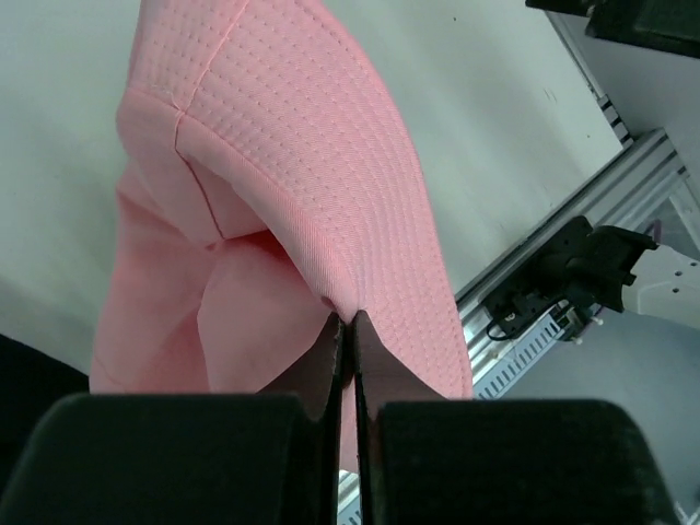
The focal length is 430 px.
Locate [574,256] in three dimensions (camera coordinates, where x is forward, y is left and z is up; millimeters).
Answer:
(496, -261, 11)

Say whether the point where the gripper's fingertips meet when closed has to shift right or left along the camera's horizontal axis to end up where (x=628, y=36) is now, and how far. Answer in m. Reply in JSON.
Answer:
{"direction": "right", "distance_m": 0.081}

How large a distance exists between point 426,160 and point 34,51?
43.7 centimetres

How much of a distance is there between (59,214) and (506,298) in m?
0.53

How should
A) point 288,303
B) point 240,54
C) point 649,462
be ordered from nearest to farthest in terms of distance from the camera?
point 649,462 → point 240,54 → point 288,303

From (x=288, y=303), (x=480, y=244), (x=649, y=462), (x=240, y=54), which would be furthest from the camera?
(x=480, y=244)

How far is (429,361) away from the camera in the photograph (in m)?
0.16

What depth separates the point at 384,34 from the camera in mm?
532

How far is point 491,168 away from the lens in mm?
574

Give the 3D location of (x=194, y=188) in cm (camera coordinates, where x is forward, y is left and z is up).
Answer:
(13.8, 5.1, 2.5)

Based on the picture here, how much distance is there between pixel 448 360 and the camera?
0.16 metres

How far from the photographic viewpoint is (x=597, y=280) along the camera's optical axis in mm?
456

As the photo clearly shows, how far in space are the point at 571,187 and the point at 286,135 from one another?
23.71 inches

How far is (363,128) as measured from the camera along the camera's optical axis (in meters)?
0.13

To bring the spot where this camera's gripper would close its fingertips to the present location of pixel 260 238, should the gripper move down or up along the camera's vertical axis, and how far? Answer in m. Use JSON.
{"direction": "up", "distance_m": 0.027}

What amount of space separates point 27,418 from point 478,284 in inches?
19.00

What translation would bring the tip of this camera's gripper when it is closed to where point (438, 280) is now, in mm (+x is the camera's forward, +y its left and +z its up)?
(7, -33, 12)

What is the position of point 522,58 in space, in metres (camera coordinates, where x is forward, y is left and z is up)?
(0.595, -0.240, 0.292)

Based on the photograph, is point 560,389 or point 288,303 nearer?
point 288,303

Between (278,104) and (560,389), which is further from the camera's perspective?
(560,389)

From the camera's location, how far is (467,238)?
1.836 ft

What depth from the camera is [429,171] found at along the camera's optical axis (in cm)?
54.7

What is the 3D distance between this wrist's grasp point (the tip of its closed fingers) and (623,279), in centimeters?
39.5

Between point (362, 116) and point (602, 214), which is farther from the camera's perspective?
point (602, 214)

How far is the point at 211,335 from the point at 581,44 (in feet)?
2.38

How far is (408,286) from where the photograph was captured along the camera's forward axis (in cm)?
14.8

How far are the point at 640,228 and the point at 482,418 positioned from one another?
0.75 m
